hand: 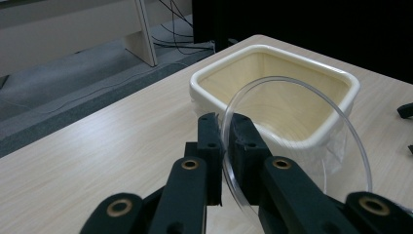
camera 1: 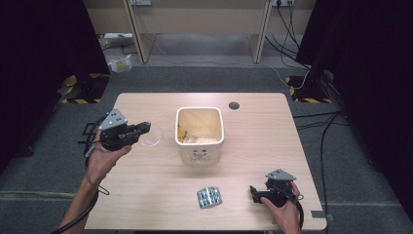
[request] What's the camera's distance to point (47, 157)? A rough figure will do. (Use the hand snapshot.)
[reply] 37 cm.
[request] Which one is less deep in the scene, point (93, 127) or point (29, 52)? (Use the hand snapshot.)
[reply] Looks like point (93, 127).
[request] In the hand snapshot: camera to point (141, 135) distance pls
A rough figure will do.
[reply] Around 39 cm.
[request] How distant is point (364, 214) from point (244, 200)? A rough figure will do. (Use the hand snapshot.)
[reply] About 4 cm, straight-line.
